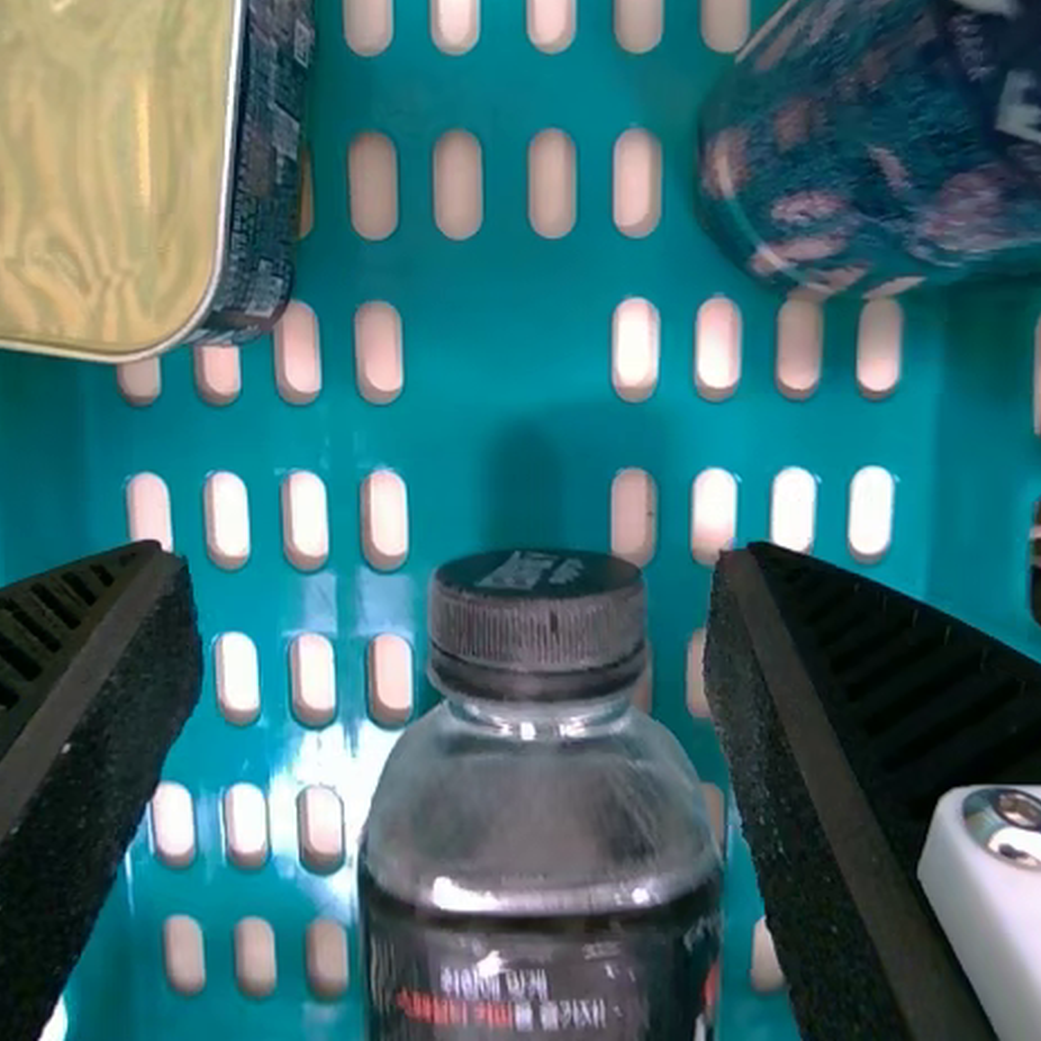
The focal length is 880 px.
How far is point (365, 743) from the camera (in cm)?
20.6
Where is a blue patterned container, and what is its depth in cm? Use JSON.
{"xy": [916, 165], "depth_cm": 10.3}
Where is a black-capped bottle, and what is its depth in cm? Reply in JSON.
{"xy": [540, 864], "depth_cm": 14.0}
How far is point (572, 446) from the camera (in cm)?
19.4
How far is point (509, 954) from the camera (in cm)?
13.7
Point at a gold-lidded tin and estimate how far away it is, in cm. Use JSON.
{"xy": [61, 142], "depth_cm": 13.7}
